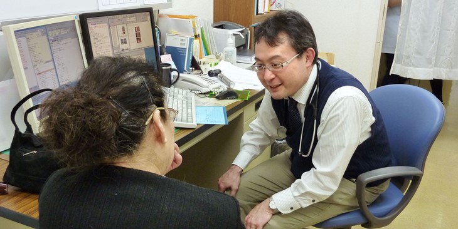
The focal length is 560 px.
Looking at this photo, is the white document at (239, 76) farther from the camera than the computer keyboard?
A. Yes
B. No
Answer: A. Yes
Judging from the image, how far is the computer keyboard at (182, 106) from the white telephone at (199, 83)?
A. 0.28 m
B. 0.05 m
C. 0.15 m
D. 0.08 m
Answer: A. 0.28 m
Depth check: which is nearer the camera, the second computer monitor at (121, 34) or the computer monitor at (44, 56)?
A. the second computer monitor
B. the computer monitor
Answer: B. the computer monitor
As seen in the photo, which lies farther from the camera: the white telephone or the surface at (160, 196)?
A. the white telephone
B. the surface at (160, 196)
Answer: A. the white telephone
